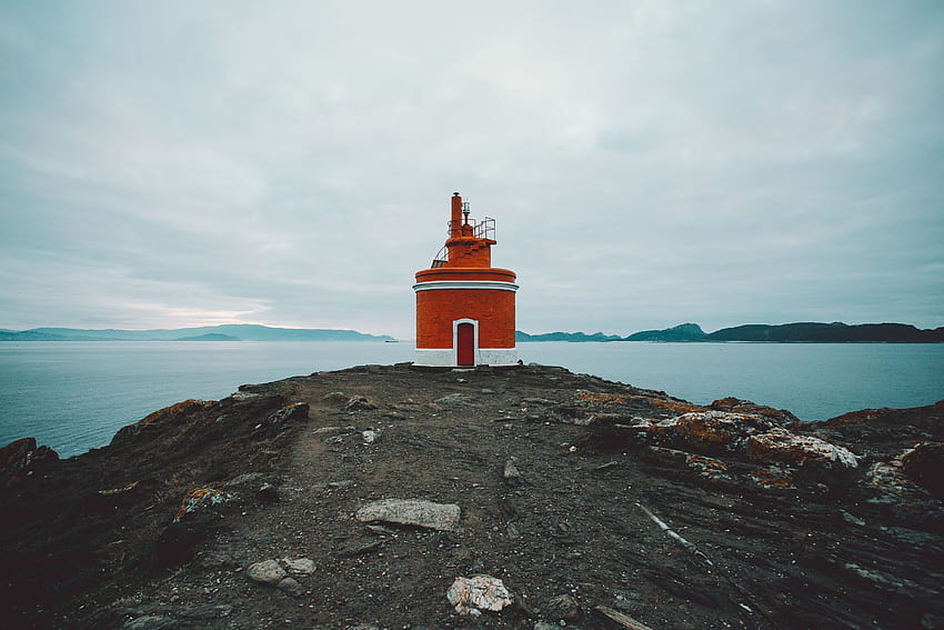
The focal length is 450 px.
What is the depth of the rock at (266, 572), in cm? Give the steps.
Endpoints: (246, 572), (286, 572)
True size ~ 39.1 cm
Apparent size = 286 - 246 = 40 px
Depth = focal length * true size / apparent size = 450 * 39.1 / 40 = 439.9 cm
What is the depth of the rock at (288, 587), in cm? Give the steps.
Endpoints: (279, 581), (304, 594)
True size ~ 25.1 cm
Apparent size = sqrt((304 - 279)**2 + (594 - 581)**2) = 28 px
Depth = focal length * true size / apparent size = 450 * 25.1 / 28 = 403.4 cm
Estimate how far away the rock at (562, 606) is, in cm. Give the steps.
Endpoints: (545, 608), (579, 608)
True size ~ 28.5 cm
Apparent size = 579 - 545 = 34 px
Depth = focal length * true size / apparent size = 450 * 28.5 / 34 = 377.2 cm
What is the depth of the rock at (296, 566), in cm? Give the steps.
Endpoints: (284, 567), (316, 566)
True size ~ 31.9 cm
Apparent size = sqrt((316 - 284)**2 + (567 - 566)**2) = 32 px
Depth = focal length * true size / apparent size = 450 * 31.9 / 32 = 448.6 cm
